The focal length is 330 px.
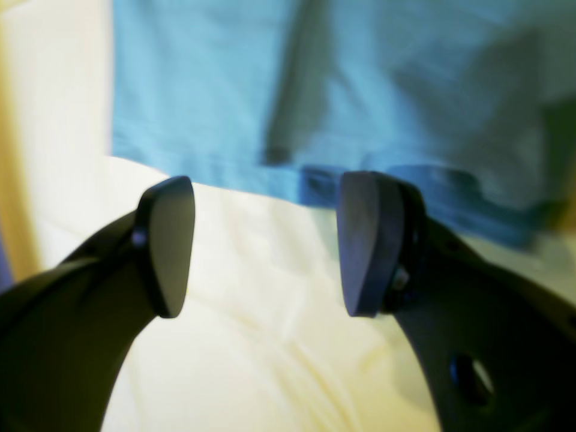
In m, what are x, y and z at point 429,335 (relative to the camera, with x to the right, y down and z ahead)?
(0.035, 0.030, 0.082)

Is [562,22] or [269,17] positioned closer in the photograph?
[562,22]

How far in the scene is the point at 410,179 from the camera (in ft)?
0.475

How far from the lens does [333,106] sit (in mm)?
152

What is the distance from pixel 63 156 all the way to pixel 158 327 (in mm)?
193

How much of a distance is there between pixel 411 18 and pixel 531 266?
0.106 meters

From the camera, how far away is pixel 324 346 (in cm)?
20.0

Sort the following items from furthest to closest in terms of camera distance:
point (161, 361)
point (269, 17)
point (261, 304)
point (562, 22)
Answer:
point (161, 361), point (261, 304), point (269, 17), point (562, 22)

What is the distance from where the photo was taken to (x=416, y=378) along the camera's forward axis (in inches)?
6.84

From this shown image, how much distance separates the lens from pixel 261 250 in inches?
8.10

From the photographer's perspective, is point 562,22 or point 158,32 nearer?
point 562,22

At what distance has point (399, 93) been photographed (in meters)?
0.136

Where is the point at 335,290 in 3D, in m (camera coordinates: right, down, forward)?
(0.027, 0.042, 0.185)

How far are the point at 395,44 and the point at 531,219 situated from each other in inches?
3.35

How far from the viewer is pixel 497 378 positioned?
6.2cm

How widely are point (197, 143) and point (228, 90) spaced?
42mm

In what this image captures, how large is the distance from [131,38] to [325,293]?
207mm

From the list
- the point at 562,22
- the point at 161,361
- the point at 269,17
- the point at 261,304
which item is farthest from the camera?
the point at 161,361

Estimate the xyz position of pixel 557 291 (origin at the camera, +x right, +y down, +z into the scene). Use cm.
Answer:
(10.4, 2.9, 12.9)

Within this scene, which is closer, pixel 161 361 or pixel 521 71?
pixel 521 71

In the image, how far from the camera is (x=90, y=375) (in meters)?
0.069

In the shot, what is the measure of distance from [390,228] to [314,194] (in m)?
0.096

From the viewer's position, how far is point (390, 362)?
7.06 inches
